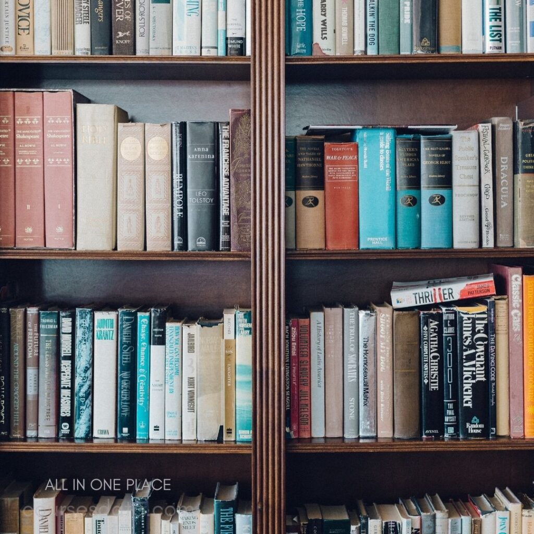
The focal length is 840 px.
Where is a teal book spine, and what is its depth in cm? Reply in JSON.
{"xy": [244, 375], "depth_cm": 153.5}
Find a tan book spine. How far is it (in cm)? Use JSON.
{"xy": [97, 175], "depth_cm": 151.7}
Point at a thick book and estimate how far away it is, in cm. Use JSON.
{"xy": [28, 170], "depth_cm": 151.2}
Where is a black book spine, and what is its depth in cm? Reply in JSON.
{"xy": [449, 372], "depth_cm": 153.3}
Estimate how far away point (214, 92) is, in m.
1.690
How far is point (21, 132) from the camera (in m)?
1.511
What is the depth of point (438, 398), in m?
1.534
